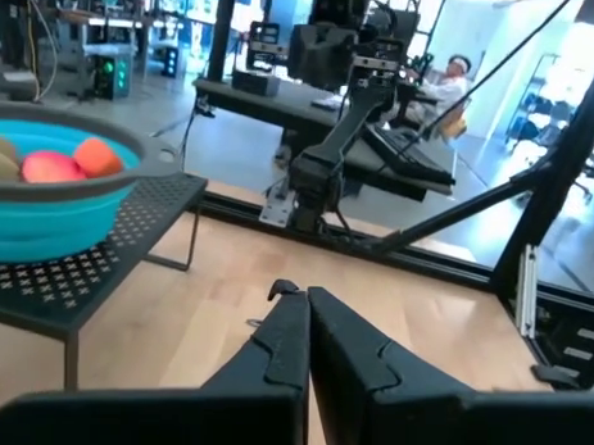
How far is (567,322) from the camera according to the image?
75.6 cm

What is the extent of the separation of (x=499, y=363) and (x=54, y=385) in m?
0.535

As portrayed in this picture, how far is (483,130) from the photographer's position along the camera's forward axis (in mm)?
4581

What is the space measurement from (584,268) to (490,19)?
258.7cm

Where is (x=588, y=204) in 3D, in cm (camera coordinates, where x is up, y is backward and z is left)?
(18.0, -440.7, -293.4)

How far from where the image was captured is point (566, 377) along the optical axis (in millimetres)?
572

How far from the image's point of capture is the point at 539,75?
4248mm

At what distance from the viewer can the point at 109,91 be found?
427.3 cm

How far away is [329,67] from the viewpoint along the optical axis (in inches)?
18.70

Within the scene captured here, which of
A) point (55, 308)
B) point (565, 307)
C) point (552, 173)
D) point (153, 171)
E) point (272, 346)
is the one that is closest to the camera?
point (272, 346)

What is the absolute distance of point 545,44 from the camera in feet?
13.657

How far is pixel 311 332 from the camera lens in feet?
0.277

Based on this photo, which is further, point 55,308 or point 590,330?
point 590,330

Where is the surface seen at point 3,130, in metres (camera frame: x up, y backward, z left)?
(0.085, -0.358, 0.269)

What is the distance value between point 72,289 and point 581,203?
5199 millimetres

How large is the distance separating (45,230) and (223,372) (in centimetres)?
25.6

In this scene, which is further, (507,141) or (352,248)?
(507,141)

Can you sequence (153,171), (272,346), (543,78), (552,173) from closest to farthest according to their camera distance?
1. (272,346)
2. (153,171)
3. (552,173)
4. (543,78)

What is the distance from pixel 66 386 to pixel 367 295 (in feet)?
1.498

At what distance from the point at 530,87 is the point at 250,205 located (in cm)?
442.9

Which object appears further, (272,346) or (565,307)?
(565,307)

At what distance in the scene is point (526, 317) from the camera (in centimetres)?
67.3

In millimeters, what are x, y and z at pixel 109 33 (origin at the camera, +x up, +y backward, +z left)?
(2138, -4553, 2125)
